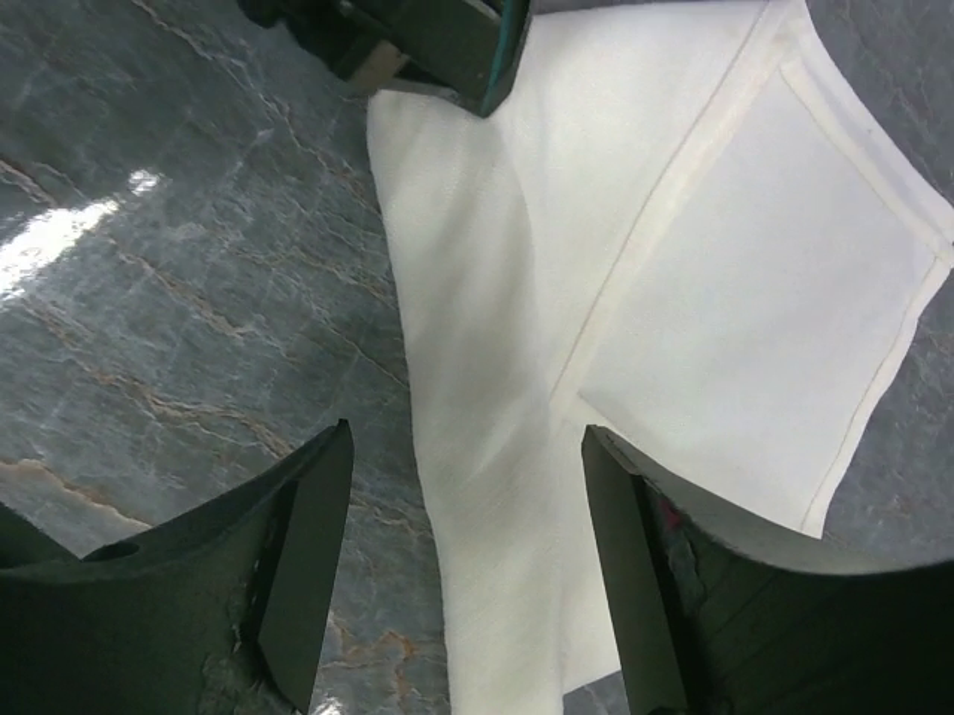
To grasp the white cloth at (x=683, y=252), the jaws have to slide right.
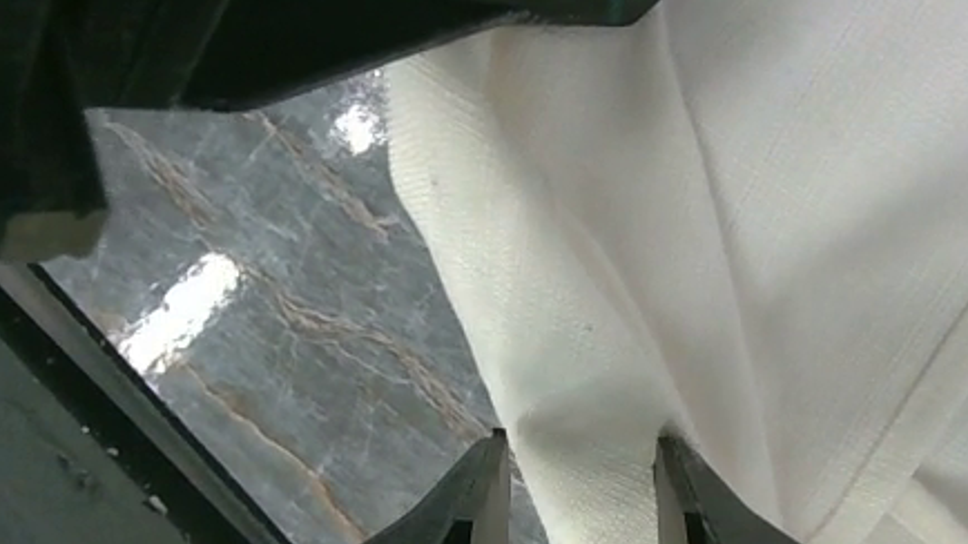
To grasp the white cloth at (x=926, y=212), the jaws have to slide right.
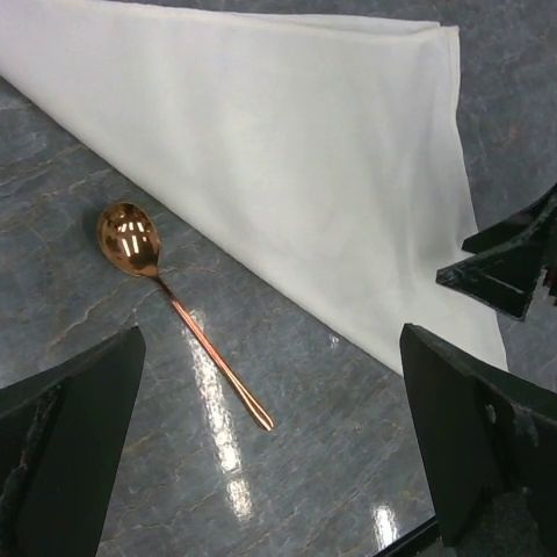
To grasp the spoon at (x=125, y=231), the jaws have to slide left.
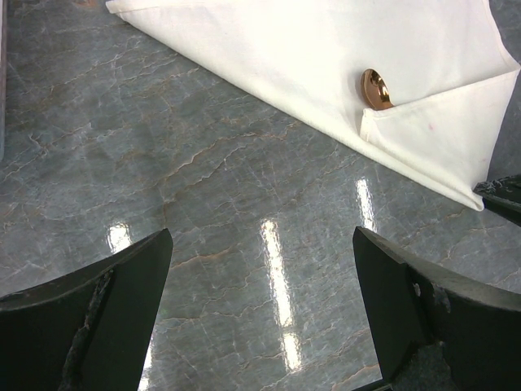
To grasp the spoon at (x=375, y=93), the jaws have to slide right.
